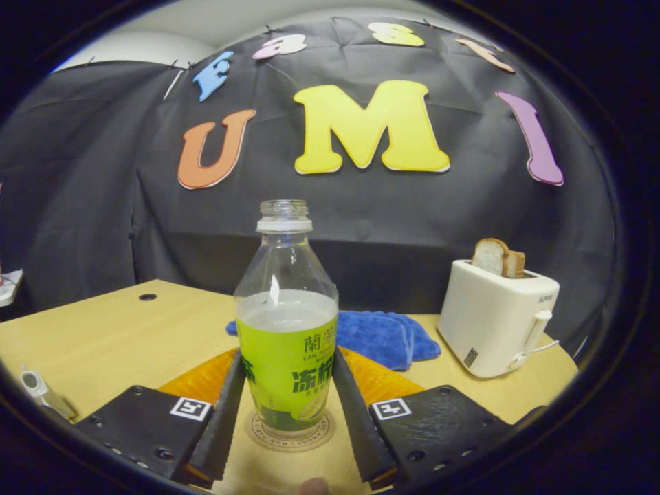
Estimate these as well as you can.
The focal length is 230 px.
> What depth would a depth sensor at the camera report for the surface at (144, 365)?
Close to 20 cm.
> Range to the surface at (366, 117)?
45 cm.
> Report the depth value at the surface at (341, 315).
Around 43 cm.
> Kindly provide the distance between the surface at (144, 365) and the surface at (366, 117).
About 73 cm, straight-line.
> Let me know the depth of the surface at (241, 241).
It's about 55 cm away.
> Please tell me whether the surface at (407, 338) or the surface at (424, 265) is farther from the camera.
The surface at (424, 265), by depth.
